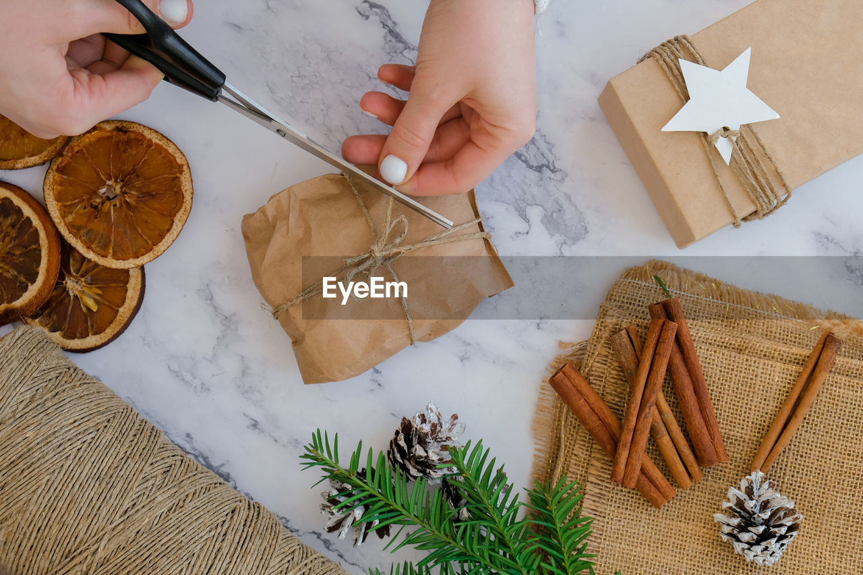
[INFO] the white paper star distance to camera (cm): 36.1
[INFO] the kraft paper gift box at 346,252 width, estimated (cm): 12.1
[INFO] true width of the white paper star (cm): 4.6
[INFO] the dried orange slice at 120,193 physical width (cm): 7.1
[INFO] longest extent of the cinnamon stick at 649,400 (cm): 7.9
